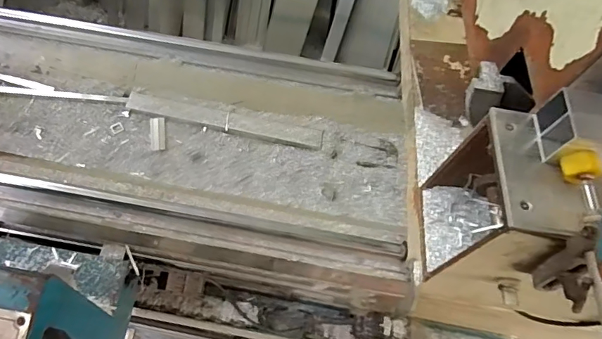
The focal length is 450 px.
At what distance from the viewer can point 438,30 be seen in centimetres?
110.3

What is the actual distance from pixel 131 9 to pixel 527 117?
5.546 feet

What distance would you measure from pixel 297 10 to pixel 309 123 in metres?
0.707

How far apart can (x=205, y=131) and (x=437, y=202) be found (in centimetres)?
56.5

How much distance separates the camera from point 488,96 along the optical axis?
72.5 cm

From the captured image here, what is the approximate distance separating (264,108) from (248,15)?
2.579 feet

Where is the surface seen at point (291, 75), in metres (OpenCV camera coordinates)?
(-0.031, -0.247, 1.160)

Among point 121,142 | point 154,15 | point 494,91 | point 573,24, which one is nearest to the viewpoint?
point 573,24

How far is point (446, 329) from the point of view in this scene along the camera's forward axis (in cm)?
123.1

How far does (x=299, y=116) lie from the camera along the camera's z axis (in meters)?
1.179

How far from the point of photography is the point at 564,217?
1.931 feet

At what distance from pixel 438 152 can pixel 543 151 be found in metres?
0.267

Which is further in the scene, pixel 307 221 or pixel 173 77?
pixel 173 77

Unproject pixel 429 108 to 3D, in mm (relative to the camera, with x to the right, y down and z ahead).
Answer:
(262, -131, 982)

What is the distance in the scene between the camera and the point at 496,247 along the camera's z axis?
0.636 metres

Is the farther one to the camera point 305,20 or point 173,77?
point 305,20

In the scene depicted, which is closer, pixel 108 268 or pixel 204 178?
pixel 108 268

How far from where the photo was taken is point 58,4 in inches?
70.93

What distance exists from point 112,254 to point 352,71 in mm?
730

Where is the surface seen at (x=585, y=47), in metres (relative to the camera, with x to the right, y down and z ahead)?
(0.346, -0.154, 0.603)

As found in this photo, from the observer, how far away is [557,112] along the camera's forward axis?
0.638 meters

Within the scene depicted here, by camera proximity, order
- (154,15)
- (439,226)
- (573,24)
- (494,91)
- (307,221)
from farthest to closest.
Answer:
(154,15) > (307,221) > (439,226) > (494,91) > (573,24)

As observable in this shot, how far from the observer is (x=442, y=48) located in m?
1.082
